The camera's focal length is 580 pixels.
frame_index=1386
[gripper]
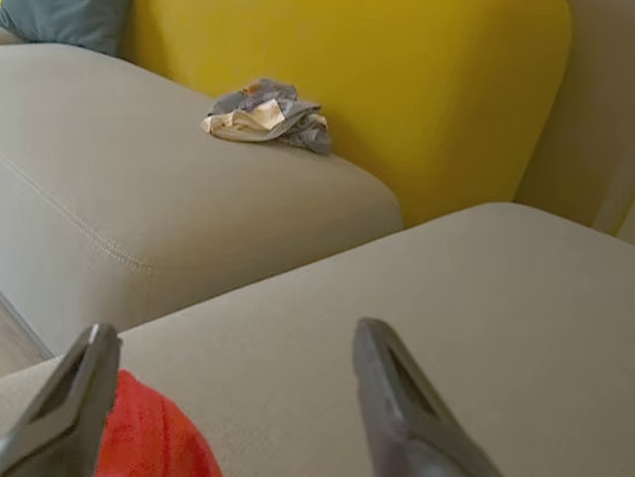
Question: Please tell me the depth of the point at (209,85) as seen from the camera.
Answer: About 1208 millimeters.

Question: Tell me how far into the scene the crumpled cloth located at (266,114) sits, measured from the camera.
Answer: Close to 934 millimeters.

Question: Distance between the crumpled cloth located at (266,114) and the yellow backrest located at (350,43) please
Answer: Best guess: 189 millimeters.

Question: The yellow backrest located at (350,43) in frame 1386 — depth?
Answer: Somewhere near 983 millimeters.

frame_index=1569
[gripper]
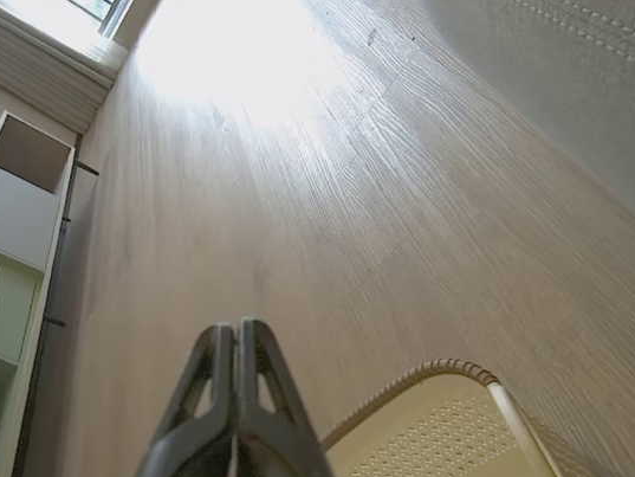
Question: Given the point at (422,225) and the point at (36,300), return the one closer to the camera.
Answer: The point at (422,225) sits closer.

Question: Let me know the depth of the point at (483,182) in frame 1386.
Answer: Roughly 986 millimeters.

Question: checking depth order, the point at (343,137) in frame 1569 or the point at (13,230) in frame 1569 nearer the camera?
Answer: I'd say the point at (343,137) in frame 1569.

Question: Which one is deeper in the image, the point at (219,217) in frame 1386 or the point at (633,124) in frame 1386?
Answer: Farther: the point at (633,124) in frame 1386

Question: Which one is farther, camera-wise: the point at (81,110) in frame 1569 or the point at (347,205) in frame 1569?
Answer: The point at (81,110) in frame 1569.

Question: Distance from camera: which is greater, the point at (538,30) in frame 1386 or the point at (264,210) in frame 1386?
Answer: The point at (538,30) in frame 1386 is the more distant one.

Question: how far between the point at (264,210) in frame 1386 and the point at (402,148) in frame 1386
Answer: It comes to 288 millimeters.

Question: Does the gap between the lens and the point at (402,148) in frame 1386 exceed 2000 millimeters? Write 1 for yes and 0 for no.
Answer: 0

